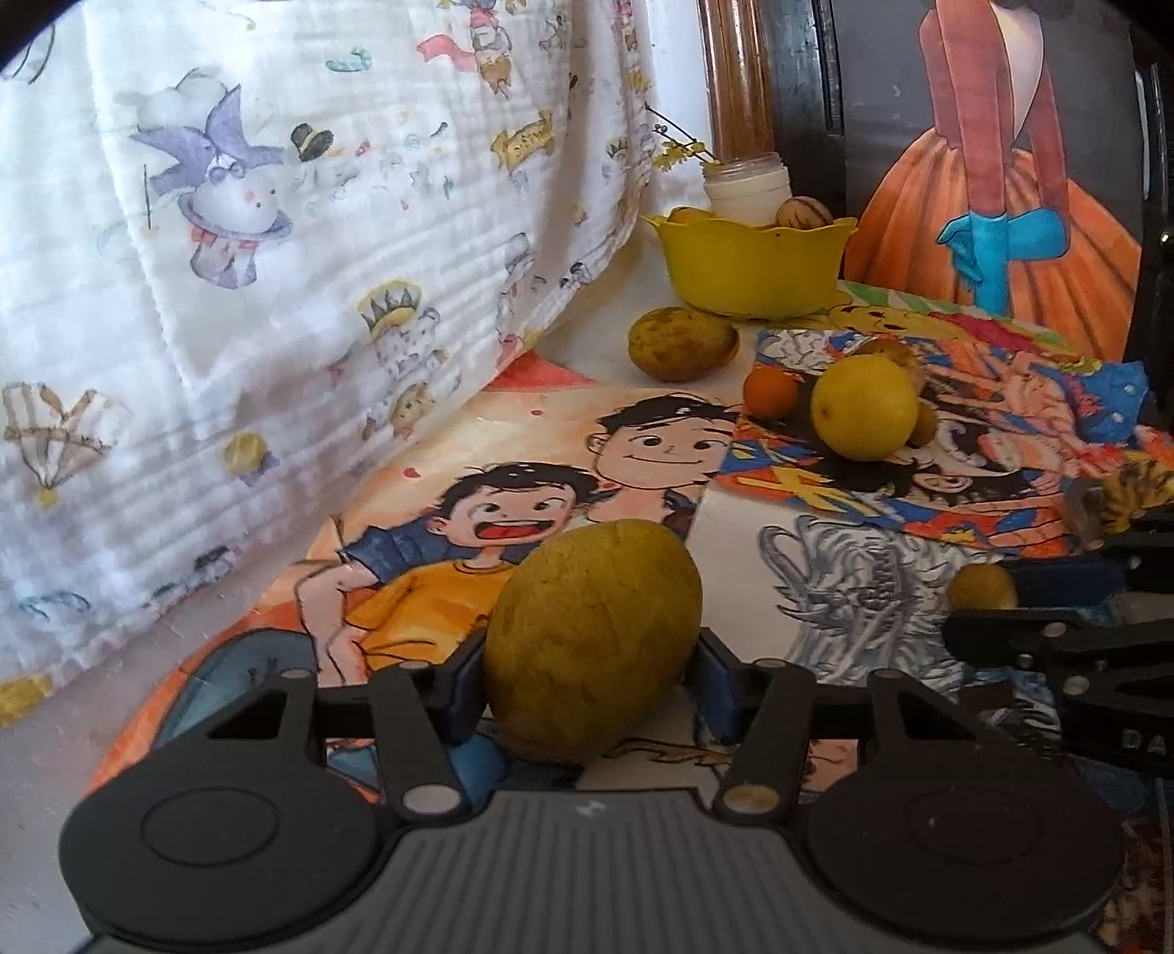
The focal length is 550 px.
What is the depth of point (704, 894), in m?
0.045
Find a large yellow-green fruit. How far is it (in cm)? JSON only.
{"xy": [596, 621], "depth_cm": 11.8}
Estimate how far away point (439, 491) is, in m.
0.260
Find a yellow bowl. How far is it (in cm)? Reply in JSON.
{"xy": [735, 269], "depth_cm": 43.2}
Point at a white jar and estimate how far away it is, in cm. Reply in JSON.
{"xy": [748, 190], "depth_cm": 40.9}
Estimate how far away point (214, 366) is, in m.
0.125
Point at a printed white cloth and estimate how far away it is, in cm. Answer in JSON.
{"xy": [287, 227], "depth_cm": 13.5}
